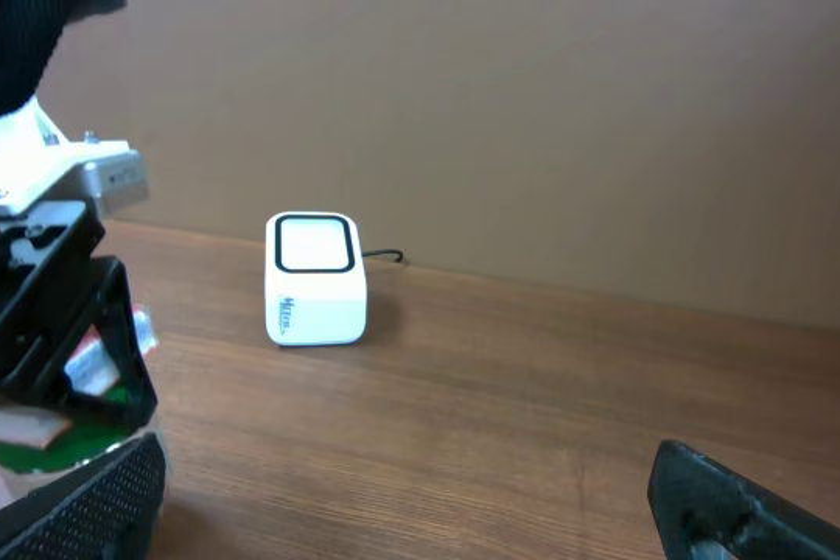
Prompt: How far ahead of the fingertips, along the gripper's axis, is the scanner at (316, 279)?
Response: I'd say 33.4 cm.

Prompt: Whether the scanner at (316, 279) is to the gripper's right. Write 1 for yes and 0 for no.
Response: 0

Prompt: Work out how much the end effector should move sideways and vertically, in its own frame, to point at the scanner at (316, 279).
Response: It's 8.3 cm to the left and 11.5 cm down in the gripper's frame.

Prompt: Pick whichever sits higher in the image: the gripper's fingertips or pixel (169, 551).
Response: The gripper's fingertips are higher in the image.

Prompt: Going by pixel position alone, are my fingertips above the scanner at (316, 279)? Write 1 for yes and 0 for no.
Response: 0.

